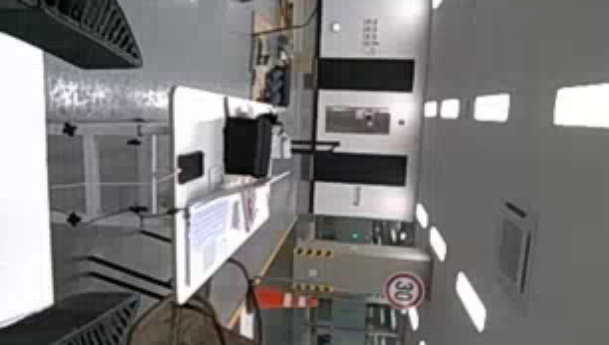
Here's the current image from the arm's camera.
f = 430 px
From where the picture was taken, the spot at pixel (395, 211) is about 935.4 cm away.
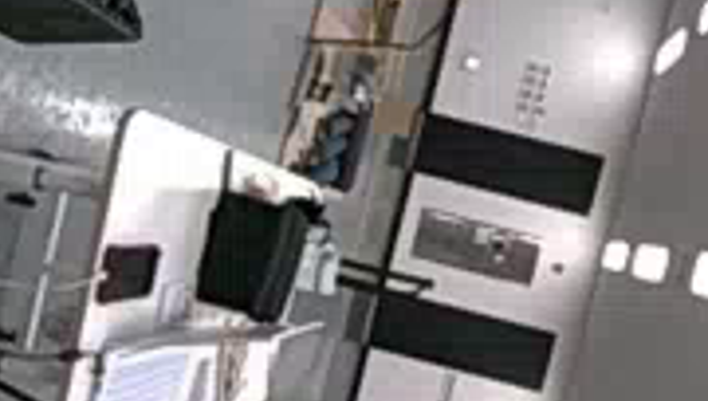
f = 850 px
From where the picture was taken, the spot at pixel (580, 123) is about 931.8 cm away.
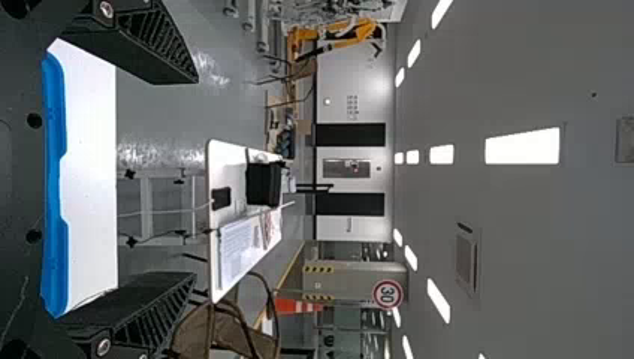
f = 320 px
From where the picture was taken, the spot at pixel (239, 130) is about 364.7 cm away.
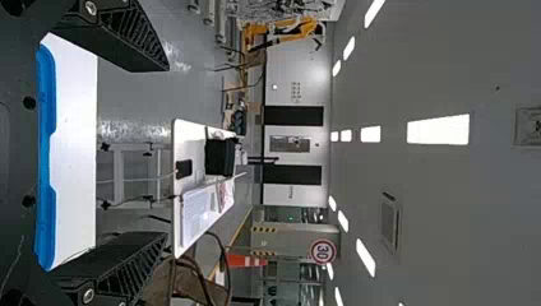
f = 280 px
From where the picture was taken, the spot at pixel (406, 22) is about 373.1 cm away.
